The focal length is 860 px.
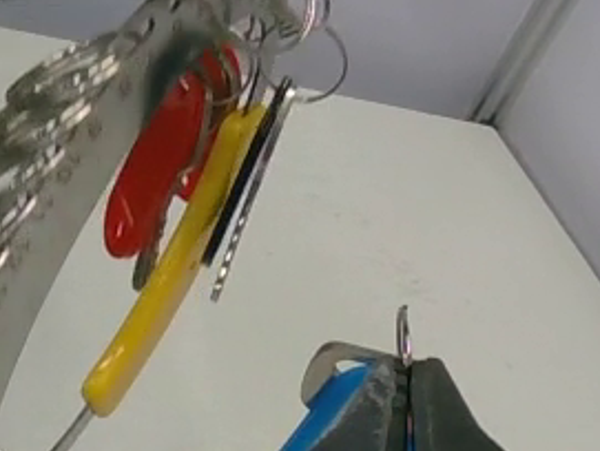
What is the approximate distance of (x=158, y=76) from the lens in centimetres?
13.9

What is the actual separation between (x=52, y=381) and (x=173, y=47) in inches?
15.15

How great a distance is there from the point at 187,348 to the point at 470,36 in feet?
1.84

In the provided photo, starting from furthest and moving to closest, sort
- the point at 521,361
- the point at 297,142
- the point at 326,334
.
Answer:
the point at 297,142, the point at 521,361, the point at 326,334

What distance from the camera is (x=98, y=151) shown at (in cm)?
13.6

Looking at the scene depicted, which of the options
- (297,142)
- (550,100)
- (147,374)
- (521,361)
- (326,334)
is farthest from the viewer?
(550,100)

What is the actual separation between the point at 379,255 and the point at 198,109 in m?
0.55

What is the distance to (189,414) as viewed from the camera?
504mm

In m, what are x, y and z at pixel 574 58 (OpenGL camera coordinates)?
(0.295, 0.180, -0.907)

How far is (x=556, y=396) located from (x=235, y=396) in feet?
0.87

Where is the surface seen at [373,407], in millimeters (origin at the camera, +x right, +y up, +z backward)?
(10, -25, -115)

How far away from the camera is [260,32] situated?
0.15 metres

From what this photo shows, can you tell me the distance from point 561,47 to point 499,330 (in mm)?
394

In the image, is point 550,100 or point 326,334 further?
point 550,100

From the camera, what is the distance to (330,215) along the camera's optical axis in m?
0.71

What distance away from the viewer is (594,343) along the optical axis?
720 mm

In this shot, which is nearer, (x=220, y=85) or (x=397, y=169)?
(x=220, y=85)

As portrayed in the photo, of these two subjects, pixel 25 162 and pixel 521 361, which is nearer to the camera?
pixel 25 162

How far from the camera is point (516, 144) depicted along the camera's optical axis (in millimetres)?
977

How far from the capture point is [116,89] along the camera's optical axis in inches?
5.27

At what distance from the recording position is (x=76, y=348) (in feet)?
1.68

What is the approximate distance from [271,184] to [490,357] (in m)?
0.23

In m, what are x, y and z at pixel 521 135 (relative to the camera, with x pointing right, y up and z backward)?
(0.254, 0.103, -0.971)
